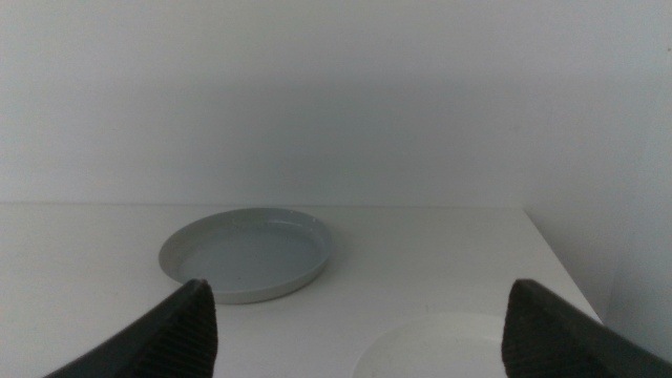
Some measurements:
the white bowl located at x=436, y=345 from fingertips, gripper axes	78 mm to the right, then 185 mm down, then 228 mm forward.
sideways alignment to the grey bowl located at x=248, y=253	107 mm to the left.
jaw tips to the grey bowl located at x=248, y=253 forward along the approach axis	388 mm.
